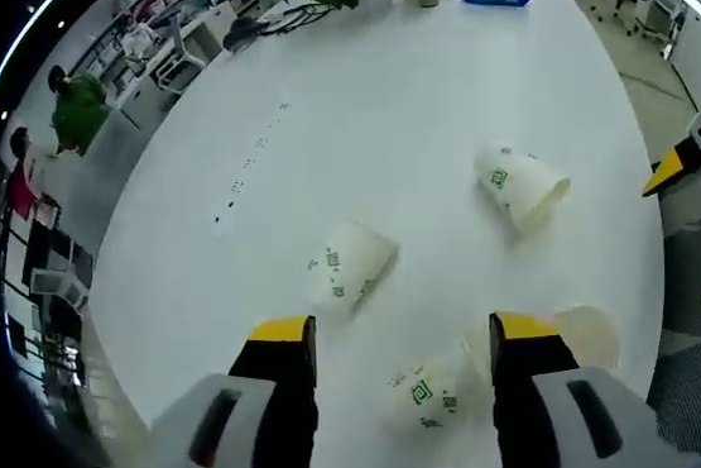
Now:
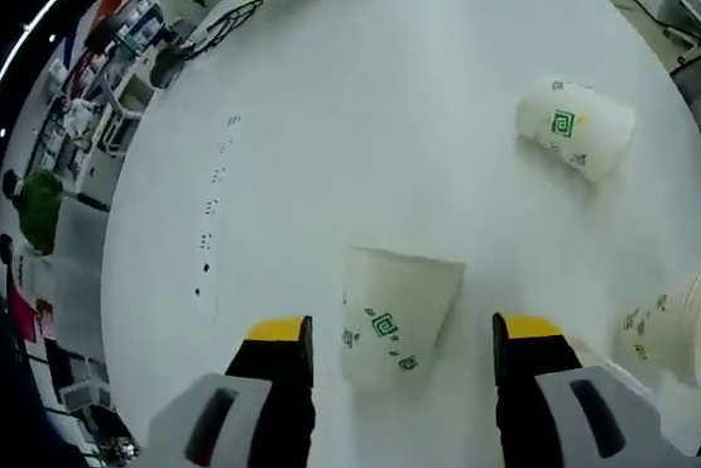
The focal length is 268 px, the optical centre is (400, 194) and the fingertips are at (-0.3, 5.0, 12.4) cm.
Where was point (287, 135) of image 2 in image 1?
[321, 131]
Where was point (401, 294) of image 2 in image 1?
[349, 245]
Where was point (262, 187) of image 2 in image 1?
[291, 163]
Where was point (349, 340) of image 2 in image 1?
[310, 265]
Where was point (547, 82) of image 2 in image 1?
[498, 146]
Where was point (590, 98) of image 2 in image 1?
[530, 165]
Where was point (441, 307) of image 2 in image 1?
[372, 264]
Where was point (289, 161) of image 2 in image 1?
[317, 150]
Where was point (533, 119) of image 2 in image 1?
[482, 170]
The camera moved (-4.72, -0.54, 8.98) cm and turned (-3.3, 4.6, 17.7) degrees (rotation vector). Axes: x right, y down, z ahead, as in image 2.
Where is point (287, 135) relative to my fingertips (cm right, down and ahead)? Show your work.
Same point in image 1: (321, 131)
Lens distortion: too large to triangulate
Estimated depth ≈ 27.0 cm
Right of the camera ≈ -12.3 cm
Down from the camera ≈ -6.4 cm
Offset = (right, down, depth) - fingertips = (-12.3, -6.4, 27.0) - (-0.3, 5.0, 12.4) = (-12.0, -11.4, 14.6) cm
Between the fingers? no
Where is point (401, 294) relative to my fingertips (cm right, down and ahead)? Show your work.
Same point in image 1: (349, 245)
Lens distortion: small
Without the rotation = (349, 245) rotated by (3.3, -4.6, -17.7) degrees = (343, 246)
Shift in x = 343 - 401 = -58 px
Pixels from centre = 343 - 400 = -57 px
Depth = (focal length · move right - pixels from centre · move ahead) / shift = (268 · (-4.72) - (-57) · 8.98) / (-58) = (-1264.96 - (-511.86)) / (-58) = -753.1 / (-58) = 13.0 cm
Right of the camera ≈ 0.1 cm
Down from the camera ≈ 5.0 cm
Offset = (right, down, depth) - fingertips = (0.1, 5.0, 13.0) - (-0.3, 5.0, 12.4) = (0.4, 0.0, 0.6) cm
Between the fingers? yes
